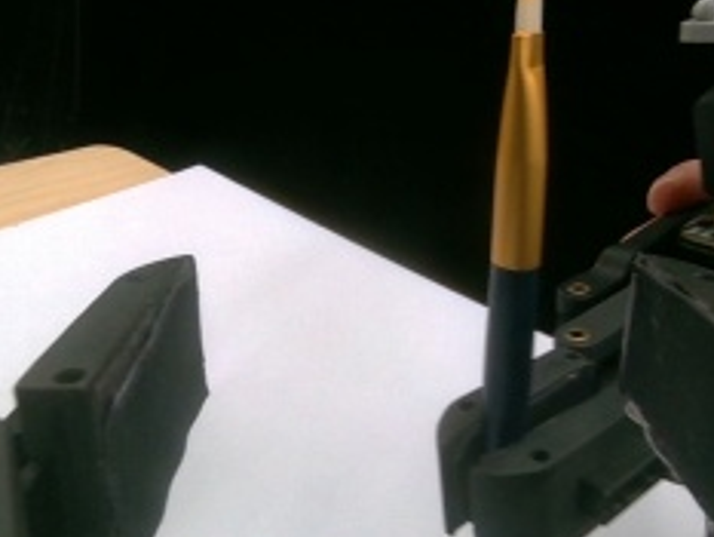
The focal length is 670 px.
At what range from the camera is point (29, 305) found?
36.2 centimetres

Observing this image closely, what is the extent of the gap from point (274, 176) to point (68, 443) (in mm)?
1312

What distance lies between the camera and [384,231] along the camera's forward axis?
128.3cm

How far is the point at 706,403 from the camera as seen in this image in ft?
0.275

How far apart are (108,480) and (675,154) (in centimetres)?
112.6

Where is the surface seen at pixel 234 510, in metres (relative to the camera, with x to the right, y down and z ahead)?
(-0.054, 0.106, 0.291)

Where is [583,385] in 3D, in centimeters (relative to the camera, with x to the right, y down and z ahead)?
(4.6, 2.3, 13.5)

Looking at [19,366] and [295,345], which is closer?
[19,366]

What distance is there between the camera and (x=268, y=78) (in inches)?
50.80

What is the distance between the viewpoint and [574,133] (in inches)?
42.79

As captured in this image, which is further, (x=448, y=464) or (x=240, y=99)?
(x=240, y=99)

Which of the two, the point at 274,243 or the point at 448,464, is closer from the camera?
the point at 448,464

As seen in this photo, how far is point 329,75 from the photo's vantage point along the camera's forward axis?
1233mm

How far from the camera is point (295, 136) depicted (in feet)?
4.273

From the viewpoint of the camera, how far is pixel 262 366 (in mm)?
382

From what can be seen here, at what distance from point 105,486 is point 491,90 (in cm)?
112.8

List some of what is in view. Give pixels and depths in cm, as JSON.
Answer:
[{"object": "gold ferrule", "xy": [519, 167], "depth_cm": 9.8}]

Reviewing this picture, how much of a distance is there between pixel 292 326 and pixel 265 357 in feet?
0.134
